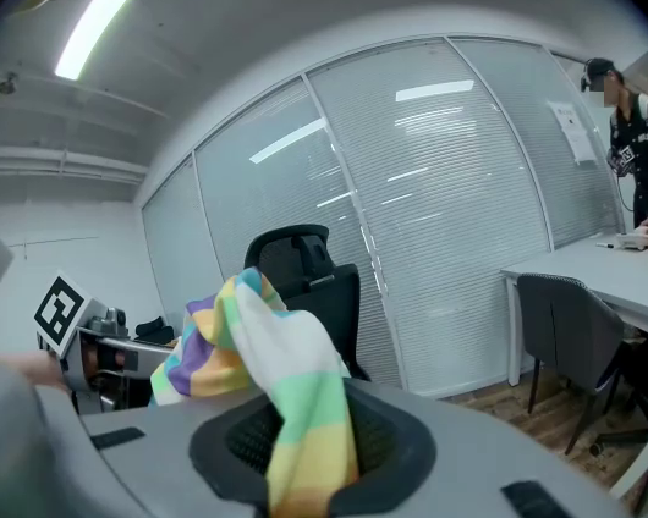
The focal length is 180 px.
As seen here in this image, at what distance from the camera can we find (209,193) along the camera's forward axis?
50.16 inches

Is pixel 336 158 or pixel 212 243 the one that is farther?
pixel 212 243

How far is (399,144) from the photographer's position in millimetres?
911

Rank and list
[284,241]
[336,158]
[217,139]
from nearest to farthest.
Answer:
[284,241]
[336,158]
[217,139]

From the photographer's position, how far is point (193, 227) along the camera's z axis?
52.44 inches

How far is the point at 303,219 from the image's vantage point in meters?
1.081

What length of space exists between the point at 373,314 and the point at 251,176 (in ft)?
3.868

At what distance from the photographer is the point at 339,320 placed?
1.979 ft

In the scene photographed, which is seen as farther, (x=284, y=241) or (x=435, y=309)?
(x=435, y=309)

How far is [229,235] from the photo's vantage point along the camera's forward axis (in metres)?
1.233

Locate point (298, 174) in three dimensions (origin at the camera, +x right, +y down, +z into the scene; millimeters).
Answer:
(-149, -517, 1077)

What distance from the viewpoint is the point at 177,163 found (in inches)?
53.25

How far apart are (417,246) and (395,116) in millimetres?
757

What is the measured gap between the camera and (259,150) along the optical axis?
1144mm

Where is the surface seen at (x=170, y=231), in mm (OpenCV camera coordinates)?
(-1419, -291, 1428)

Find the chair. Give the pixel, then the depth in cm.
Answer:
(309, 269), 48.1 cm

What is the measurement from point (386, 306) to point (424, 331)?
267mm

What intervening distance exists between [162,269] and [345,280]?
1912mm
